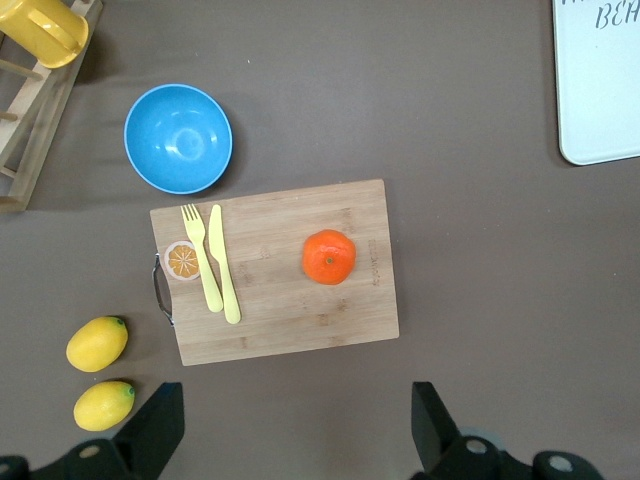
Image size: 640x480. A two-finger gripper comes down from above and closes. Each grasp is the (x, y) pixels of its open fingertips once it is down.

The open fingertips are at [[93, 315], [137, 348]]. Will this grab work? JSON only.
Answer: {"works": false, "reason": "slips"}

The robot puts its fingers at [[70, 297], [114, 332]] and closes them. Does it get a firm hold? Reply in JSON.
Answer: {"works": false, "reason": "finger_hits_object"}

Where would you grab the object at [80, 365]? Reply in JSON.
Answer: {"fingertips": [[80, 319], [121, 364]]}

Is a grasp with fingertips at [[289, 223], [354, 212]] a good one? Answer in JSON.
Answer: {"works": false, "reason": "misses"}

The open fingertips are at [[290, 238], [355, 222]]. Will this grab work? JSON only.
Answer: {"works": false, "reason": "slips"}

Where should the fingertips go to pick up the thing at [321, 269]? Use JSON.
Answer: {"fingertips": [[296, 264], [361, 248]]}

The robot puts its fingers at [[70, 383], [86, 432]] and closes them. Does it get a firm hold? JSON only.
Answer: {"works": false, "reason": "slips"}

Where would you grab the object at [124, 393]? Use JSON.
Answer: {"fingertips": [[82, 384], [129, 419]]}

